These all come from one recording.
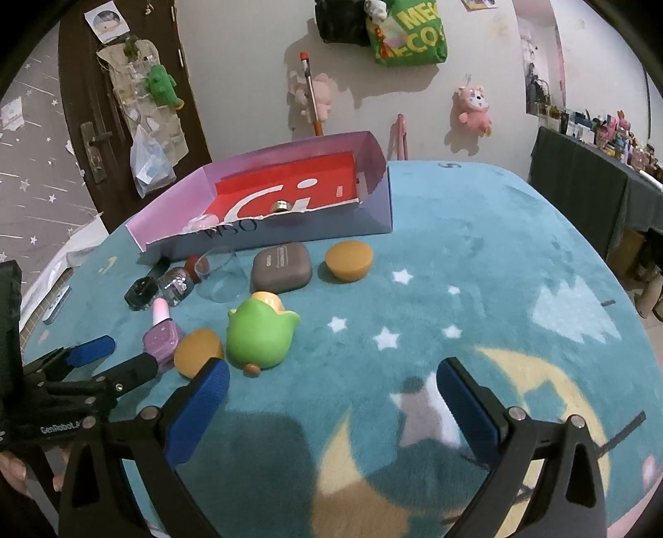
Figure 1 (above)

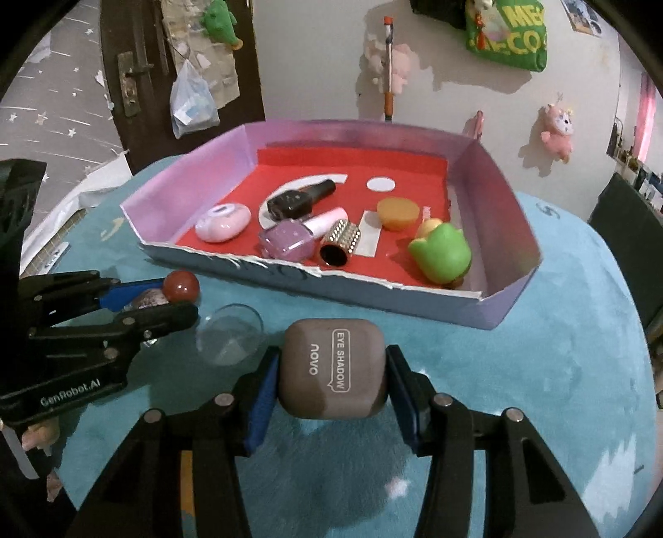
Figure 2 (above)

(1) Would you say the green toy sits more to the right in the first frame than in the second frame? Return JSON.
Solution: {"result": "no"}
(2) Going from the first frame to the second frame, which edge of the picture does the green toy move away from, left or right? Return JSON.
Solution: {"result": "left"}
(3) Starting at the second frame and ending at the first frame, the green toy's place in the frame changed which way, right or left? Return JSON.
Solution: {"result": "left"}
